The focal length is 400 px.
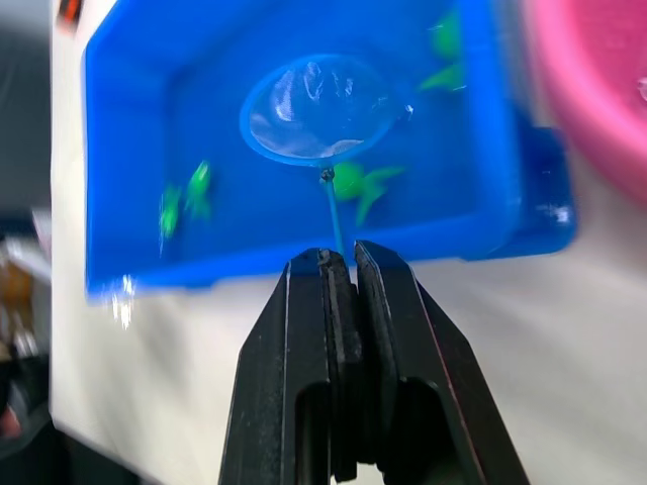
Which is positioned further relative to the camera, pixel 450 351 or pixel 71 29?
pixel 71 29

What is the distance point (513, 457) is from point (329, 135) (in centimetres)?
15.7

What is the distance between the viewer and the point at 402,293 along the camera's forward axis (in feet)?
0.223

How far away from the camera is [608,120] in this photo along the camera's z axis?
0.101 metres

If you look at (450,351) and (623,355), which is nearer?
(450,351)

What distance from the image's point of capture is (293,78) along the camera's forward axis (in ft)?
0.641

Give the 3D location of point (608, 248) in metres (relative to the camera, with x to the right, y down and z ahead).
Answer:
(0.103, 0.003, 0.141)

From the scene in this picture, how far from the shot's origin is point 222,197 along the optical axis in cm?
27.4

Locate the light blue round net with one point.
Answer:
(318, 112)

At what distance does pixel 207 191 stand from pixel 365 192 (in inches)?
5.72

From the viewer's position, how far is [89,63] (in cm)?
28.2

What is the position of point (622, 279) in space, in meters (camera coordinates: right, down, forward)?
(0.106, 0.014, 0.138)

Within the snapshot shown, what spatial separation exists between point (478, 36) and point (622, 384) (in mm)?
129

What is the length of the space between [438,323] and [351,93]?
0.477 ft

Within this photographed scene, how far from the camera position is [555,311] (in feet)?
0.497

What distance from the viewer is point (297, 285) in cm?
7.2

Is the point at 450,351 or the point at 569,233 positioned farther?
the point at 569,233

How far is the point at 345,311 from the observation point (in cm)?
6.8
